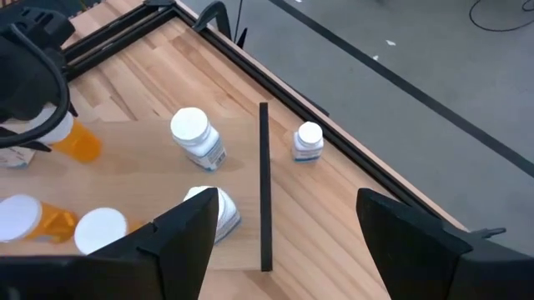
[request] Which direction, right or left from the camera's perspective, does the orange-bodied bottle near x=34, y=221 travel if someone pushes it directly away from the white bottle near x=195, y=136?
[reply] left
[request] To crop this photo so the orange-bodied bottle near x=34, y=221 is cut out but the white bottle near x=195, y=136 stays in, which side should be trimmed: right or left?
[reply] left
